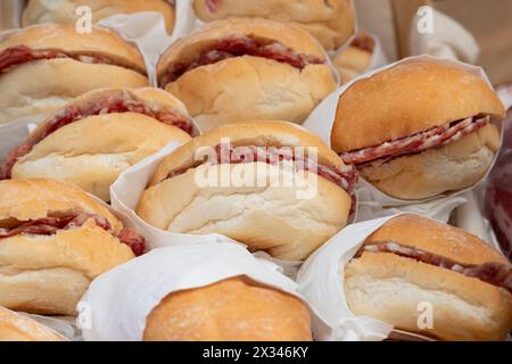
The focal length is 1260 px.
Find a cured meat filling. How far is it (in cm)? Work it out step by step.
Pixel: (275, 158)
Edge pixels: (168, 174), (355, 174)
Size in pixels = 355 - 168 = 187 px
True size ≈ 10.1 cm
Depth = focal length * true size / size in pixels = 1260 * 10.1 / 187 = 68.1 cm
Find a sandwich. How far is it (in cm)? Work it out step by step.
Pixel: (254, 188)
Edge pixels: (149, 185), (352, 192)
Size in pixels = sqrt((352 - 149)^2 + (192 - 185)^2) = 203 px
True size ≈ 10.9 cm
Depth = focal length * true size / size in pixels = 1260 * 10.9 / 203 = 67.7 cm
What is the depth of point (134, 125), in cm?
72.9
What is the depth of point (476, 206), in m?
0.80
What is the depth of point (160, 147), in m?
0.73
